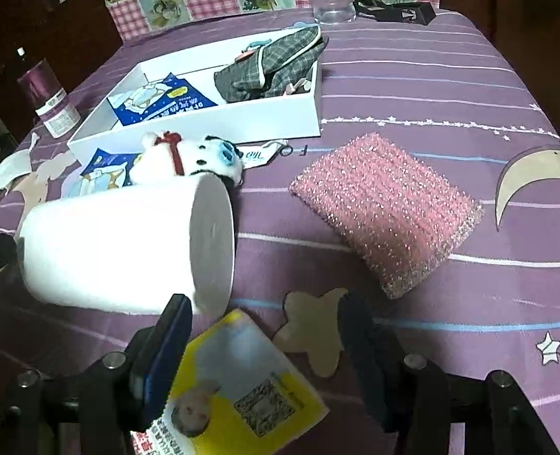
| depth of the point at (128, 274) (millimetres) | 139 |
| which nearer the point at (227, 37) or the point at (455, 314) | point at (455, 314) |
| depth reading for the point at (295, 330) (millimetres) | 157 |
| estimated depth of the point at (392, 42) (millimetres) | 352 |
| the point at (366, 11) distance from viewpoint (millimetres) | 420 |
